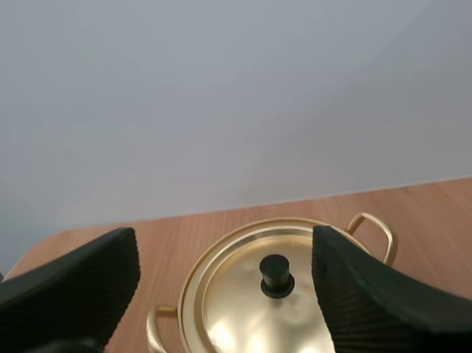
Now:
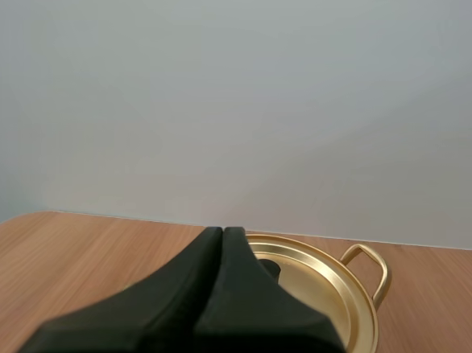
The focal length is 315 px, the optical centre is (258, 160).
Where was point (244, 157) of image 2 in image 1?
[235, 140]
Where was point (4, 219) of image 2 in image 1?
[26, 246]
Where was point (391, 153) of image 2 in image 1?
[384, 103]
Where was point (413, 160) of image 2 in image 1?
[408, 104]
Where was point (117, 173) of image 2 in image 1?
[115, 183]
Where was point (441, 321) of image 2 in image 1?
[453, 261]
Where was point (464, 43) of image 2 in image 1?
out of view
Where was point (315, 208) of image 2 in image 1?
[317, 171]
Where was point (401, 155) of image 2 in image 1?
[395, 102]
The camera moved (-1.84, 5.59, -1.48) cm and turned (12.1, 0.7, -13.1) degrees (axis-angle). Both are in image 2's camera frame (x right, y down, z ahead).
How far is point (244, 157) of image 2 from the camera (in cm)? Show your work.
In image 1: (235, 140)
Lens distortion: small
With the camera's turn undone = (235, 140) rotated by (-12.1, -0.7, 13.1) degrees = (229, 201)
Parallax in y = 201 − 157 = 44 px
Pixels from centre = 201 − 160 = 41 px
Depth = (focal length × move down − pixels from centre × move ahead) ÷ parallax = (315 × 5.59 − 41 × (-1.48)) ÷ 44 = (1760.85 − (-60.68)) ÷ 44 = 1821.53 ÷ 44 = 41.4 cm
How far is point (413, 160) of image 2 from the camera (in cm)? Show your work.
In image 1: (408, 104)
Lens distortion: small
With the camera's turn undone = (408, 104) rotated by (-12.1, -0.7, 13.1) degrees = (404, 205)
Parallax in y = 205 − 160 = 45 px
Pixels from centre = 205 − 160 = 45 px
Depth = (focal length × move down − pixels from centre × move ahead) ÷ parallax = (315 × 5.59 − 45 × (-1.48)) ÷ 45 = (1760.85 − (-66.6)) ÷ 45 = 1827.45 ÷ 45 = 40.6 cm
